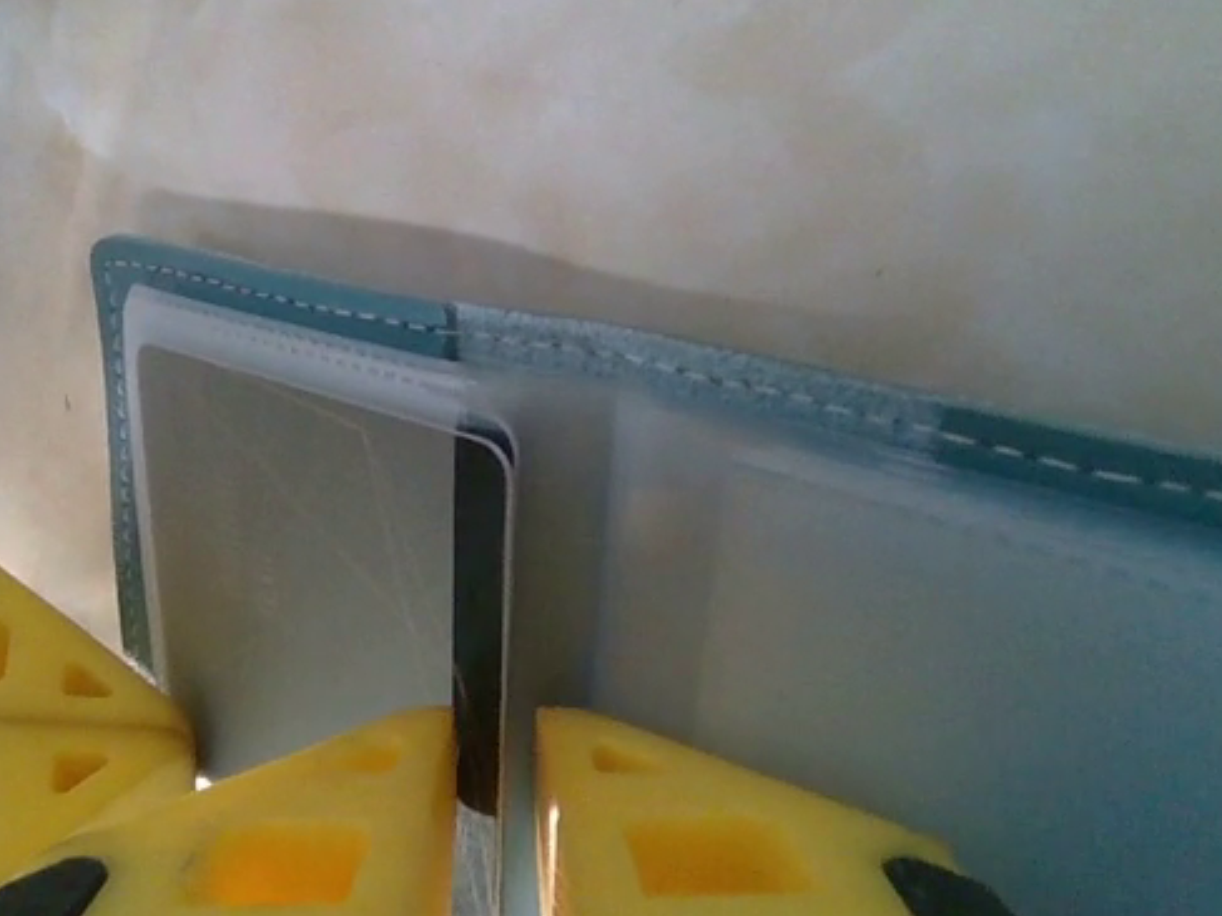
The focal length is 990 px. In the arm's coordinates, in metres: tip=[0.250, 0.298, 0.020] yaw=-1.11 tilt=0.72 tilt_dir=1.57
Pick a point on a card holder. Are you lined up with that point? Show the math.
Card holder: at (1095, 475)
Going straight down, the gripper lands at: (510, 749)
Error right in the picture ≈ 0.045 m
Error up in the picture ≈ 0.032 m
Picture right, in the arm's axes = (cos(yaw), sin(yaw)) = (cos(-1.11), sin(-1.11)) = (0.445, -0.896)
Picture up, in the arm's axes = (-sin(yaw), cos(yaw)) = (0.896, 0.445)
Move = error right × picture right + error up × picture up = 0.045 × (0.445, -0.896) + 0.032 × (0.896, 0.445) = (0.049, -0.026) m
New position = tip + move = (0.250, 0.298) + (0.049, -0.026) = (0.299, 0.272) m
Distance to move = √(0.049² + (-0.026)²) = 0.055 m
Lined up (within 0.02 m)? 0.055 ≥ 0.02, so no
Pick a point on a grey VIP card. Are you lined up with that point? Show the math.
Grey VIP card: at (292, 550)
Going straight down, the gripper lands at: (510, 749)
Error right in the picture ≈ -0.030 m
Error up in the picture ≈ 0.015 m
Picture right, in the arm's axes = (cos(yaw), sin(yaw)) = (cos(-1.11), sin(-1.11)) = (0.445, -0.896)
Picture up, in the arm's axes = (-sin(yaw), cos(yaw)) = (0.896, 0.445)
Move = error right × picture right + error up × picture up = -0.030 × (0.445, -0.896) + 0.015 × (0.896, 0.445) = (0.000, 0.034) m
New position = tip + move = (0.250, 0.298) + (0.000, 0.034) = (0.250, 0.332) m
Distance to move = √(0.000² + 0.034²) = 0.034 m
Lined up (within 0.02 m)? 0.034 ≥ 0.02, so no
